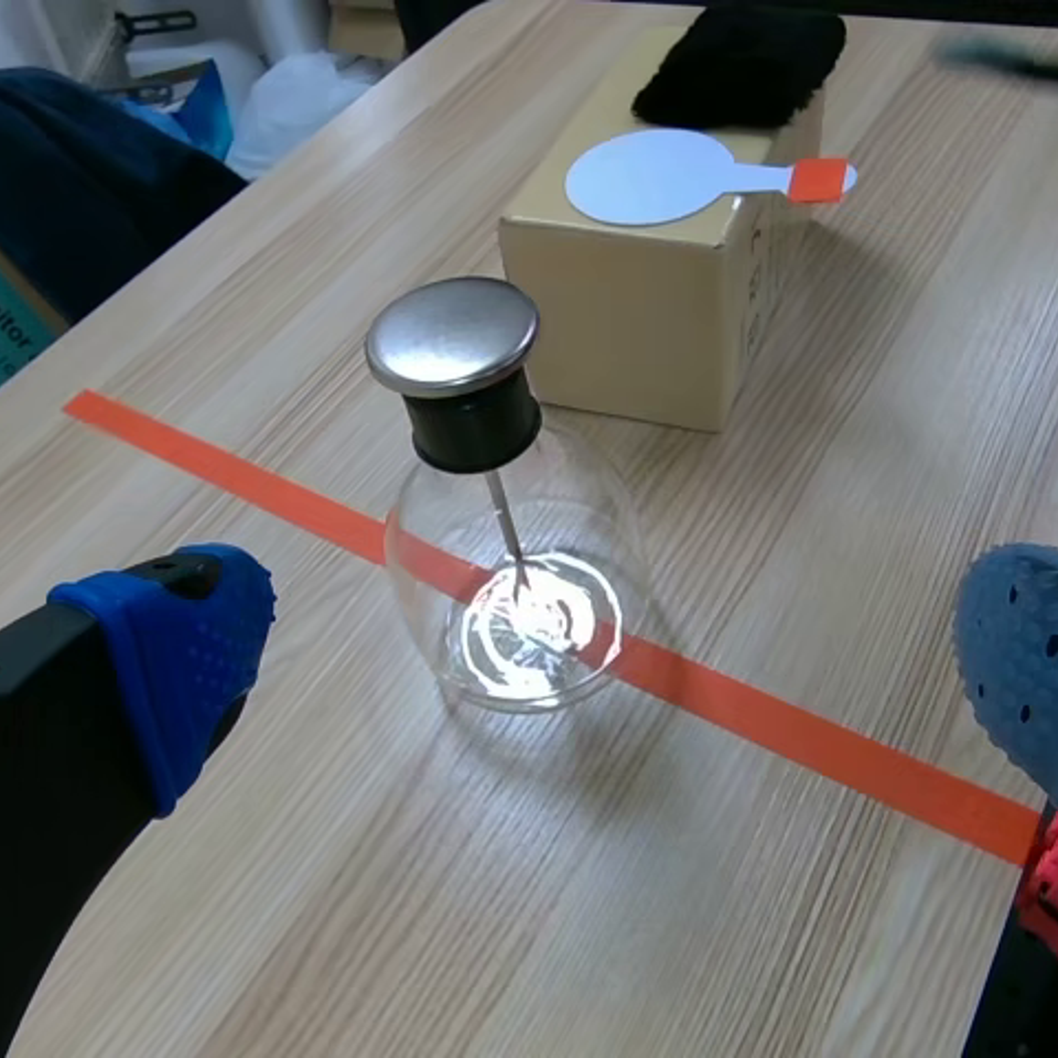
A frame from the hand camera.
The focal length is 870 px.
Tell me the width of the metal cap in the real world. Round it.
5 cm
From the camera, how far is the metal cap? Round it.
23 cm
